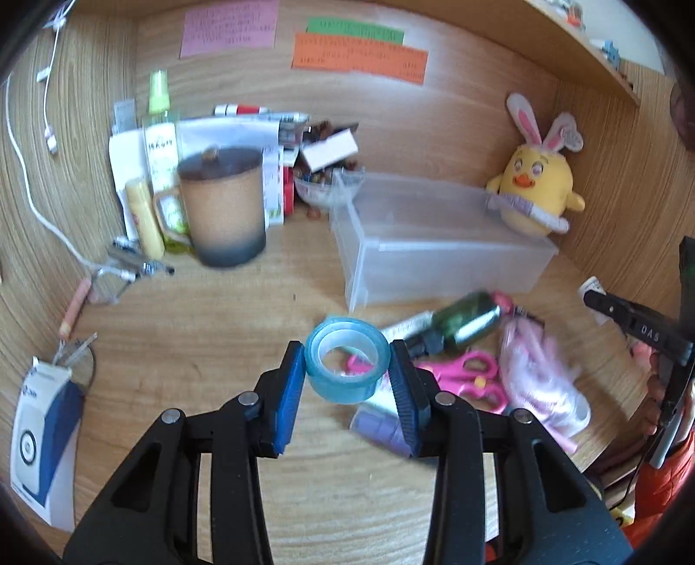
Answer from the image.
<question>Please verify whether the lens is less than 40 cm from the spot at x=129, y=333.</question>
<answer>yes</answer>
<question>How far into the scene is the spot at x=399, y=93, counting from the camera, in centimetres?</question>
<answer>34.6</answer>
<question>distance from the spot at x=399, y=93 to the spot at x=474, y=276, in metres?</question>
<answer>0.315</answer>
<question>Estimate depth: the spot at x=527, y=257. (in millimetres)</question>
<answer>248</answer>
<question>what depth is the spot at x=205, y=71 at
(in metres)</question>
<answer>0.262</answer>
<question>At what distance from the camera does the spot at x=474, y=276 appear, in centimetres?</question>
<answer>25.5</answer>
